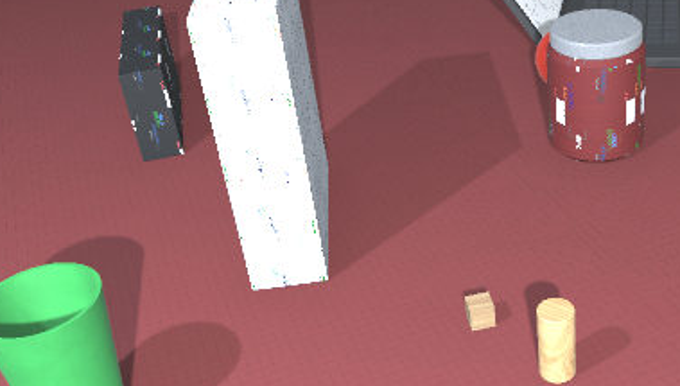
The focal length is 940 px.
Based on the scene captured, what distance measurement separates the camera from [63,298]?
0.63 m

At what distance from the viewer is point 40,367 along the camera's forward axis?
1.871 feet

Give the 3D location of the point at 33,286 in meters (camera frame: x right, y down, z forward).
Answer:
(-0.188, 0.058, 0.618)

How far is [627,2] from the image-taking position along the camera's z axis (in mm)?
1083

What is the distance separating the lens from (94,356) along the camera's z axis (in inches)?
23.12

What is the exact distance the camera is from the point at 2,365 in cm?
57.6

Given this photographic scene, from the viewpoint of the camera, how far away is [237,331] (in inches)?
27.54

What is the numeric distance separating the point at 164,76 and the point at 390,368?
405mm

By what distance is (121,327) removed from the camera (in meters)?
0.72

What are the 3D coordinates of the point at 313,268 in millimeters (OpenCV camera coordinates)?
(-19, 57, 727)

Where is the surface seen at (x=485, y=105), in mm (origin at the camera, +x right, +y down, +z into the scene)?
(147, -90, 940)

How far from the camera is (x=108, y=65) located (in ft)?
3.78

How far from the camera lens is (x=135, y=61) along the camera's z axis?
0.91m
